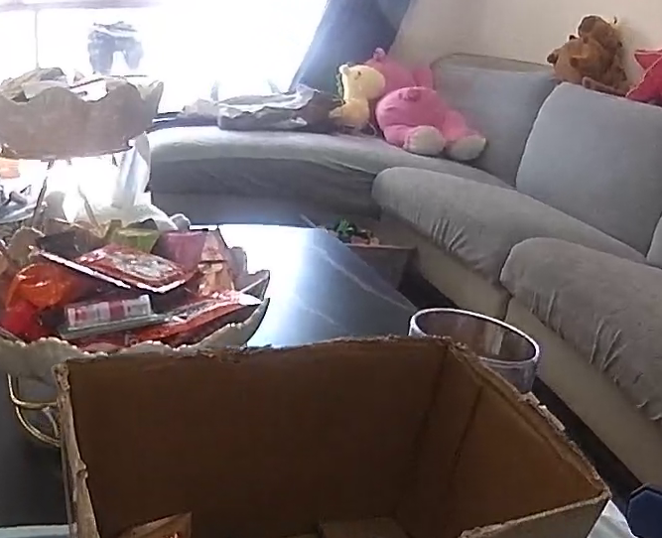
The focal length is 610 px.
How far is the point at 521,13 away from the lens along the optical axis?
2.49 m

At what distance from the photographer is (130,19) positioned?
3.78 meters

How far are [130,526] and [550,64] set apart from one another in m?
2.47

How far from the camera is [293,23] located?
12.211 feet

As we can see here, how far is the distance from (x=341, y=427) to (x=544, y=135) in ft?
6.51

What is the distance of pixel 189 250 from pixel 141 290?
0.298 feet

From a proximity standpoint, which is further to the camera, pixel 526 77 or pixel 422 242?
pixel 526 77

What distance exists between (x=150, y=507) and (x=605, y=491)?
24.7cm

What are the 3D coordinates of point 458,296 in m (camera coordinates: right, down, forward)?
(0.340, 0.060, 1.613)

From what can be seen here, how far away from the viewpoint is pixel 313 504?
37.0cm

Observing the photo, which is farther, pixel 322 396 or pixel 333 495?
pixel 333 495

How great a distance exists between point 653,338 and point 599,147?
1065 mm

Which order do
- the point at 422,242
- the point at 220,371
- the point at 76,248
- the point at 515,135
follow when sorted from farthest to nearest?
the point at 515,135, the point at 422,242, the point at 76,248, the point at 220,371

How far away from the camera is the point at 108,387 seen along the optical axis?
277 millimetres

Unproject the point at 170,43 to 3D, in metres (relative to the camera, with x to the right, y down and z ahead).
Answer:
(-0.977, -1.582, 3.905)

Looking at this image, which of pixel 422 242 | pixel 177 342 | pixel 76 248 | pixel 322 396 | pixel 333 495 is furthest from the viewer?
pixel 422 242

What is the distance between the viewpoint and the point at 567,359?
1.20m

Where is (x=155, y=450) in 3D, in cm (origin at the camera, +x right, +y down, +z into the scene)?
(-9.2, 9.5, 30.1)

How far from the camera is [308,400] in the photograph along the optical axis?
0.33 m

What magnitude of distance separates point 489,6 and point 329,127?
3.686 feet

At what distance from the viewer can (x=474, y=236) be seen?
1.50 metres

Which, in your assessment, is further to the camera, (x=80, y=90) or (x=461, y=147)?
(x=461, y=147)

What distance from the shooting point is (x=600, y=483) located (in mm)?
260
